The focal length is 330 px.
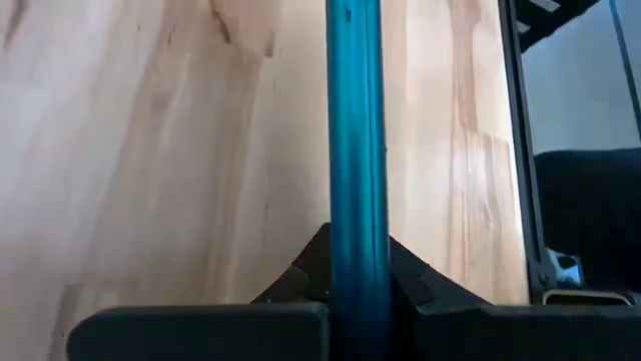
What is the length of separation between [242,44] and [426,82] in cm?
11.9

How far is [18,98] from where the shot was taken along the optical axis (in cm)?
12.8

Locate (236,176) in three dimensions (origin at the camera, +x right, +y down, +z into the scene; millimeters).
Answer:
(-41, -3, 153)

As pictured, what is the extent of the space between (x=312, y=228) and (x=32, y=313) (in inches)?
4.37

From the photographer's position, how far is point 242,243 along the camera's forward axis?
0.15m

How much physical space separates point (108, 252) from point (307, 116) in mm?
110

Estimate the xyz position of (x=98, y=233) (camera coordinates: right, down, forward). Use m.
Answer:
(-0.089, 0.019, 0.127)

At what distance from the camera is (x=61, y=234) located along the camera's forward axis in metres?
0.12

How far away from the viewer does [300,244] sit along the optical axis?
0.16 metres

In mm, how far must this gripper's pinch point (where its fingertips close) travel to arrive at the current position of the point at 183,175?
83

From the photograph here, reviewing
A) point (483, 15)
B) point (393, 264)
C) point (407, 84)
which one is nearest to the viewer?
point (393, 264)

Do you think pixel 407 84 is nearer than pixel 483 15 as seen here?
Yes

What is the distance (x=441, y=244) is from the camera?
18.8 centimetres

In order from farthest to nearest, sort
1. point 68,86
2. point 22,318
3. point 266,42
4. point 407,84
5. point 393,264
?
point 407,84 → point 266,42 → point 68,86 → point 22,318 → point 393,264

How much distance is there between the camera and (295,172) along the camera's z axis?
0.541 feet

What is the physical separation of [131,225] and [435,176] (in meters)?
0.16

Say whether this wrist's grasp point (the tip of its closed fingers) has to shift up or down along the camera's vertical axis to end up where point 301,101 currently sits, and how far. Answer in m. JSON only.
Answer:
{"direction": "up", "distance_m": 0.064}

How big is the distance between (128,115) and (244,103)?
52mm

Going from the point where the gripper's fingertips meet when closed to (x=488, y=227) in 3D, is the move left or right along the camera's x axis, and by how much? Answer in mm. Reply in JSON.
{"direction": "right", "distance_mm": 95}

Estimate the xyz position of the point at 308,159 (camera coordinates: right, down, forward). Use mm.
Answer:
(-7, -13, 169)

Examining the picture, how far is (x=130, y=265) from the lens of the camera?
0.421 feet

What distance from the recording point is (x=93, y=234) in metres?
0.13

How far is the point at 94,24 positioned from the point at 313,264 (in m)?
0.15

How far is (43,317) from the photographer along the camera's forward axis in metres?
0.11

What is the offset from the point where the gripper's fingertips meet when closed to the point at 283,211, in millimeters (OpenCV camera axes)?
(-29, -6, 48)

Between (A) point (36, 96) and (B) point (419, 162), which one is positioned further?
(B) point (419, 162)

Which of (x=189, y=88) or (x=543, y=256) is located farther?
(x=543, y=256)
